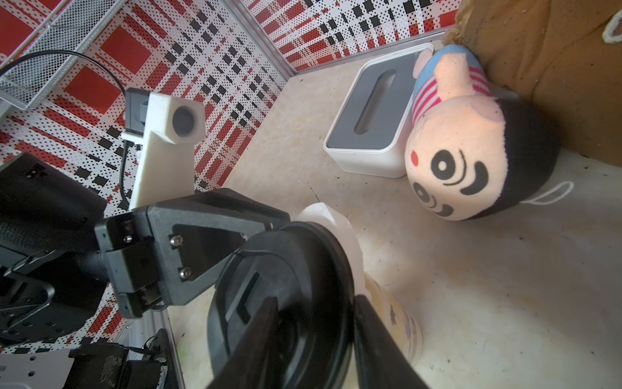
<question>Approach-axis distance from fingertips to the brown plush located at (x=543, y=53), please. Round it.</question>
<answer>~14 cm.</answer>
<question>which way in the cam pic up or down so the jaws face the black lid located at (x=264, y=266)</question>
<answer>Up.</answer>
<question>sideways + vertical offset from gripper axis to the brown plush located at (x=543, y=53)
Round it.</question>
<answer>Right: 18 cm, up: 10 cm.</answer>
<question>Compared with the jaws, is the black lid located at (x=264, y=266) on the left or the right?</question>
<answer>Left.</answer>
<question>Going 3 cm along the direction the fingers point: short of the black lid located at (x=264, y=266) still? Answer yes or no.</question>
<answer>No.</answer>
